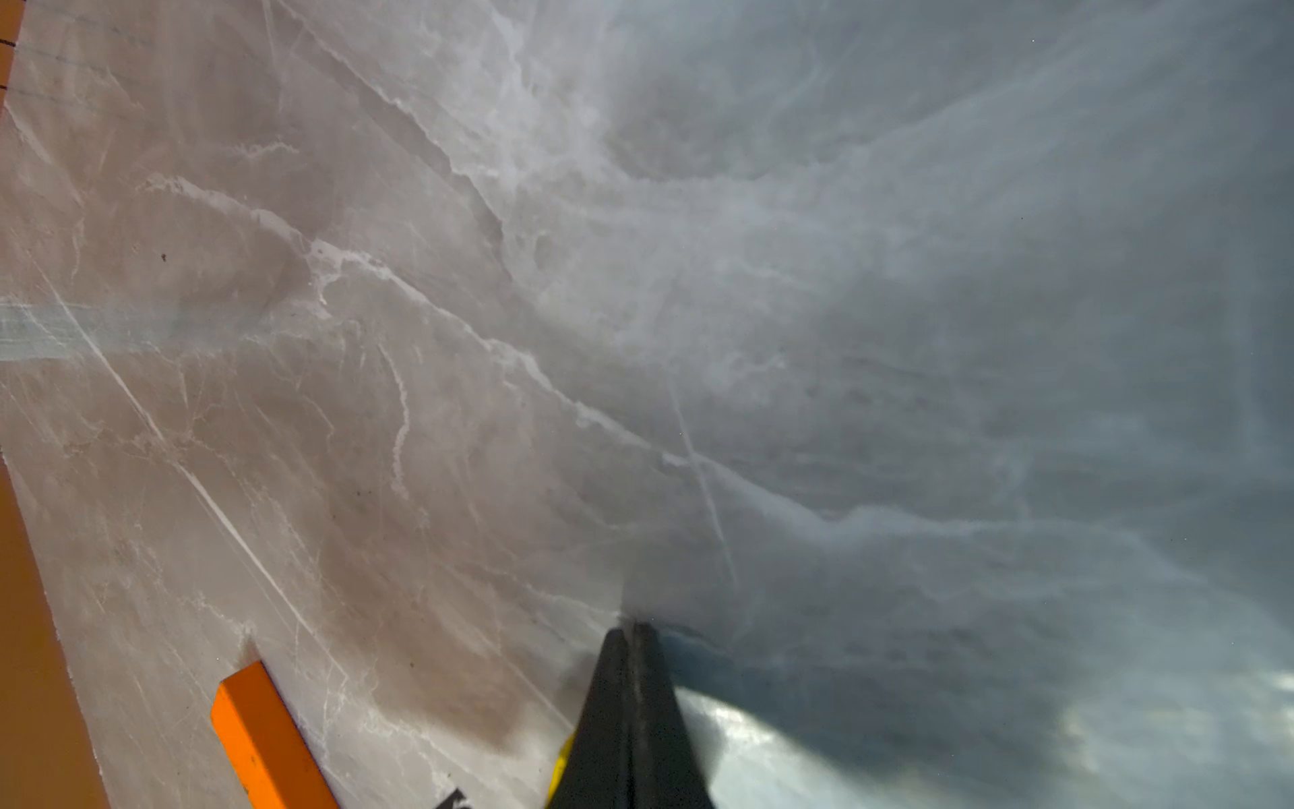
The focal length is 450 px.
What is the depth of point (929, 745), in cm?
7.3
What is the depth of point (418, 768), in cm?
14.8
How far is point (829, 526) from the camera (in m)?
0.08
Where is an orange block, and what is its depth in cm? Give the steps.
Pixel: (258, 734)
Edge pixels: (234, 768), (299, 733)
Size in pixels = √((299 − 234)² + (768 − 733)²) = 74 px
Real size ≈ 2.9 cm
Distance = focal length × real size ÷ size in pixels = 450 × 2.9 ÷ 74 = 17.6 cm
